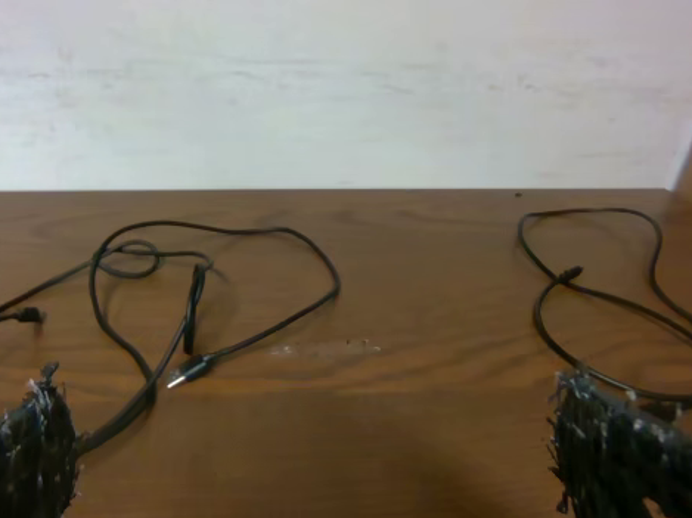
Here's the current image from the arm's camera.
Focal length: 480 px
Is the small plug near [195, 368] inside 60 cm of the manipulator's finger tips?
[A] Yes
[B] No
A
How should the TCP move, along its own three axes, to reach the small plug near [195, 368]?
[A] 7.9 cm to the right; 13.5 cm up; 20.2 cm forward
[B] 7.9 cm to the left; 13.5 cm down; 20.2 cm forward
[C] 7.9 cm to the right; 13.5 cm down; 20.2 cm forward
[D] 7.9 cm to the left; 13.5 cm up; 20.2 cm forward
B
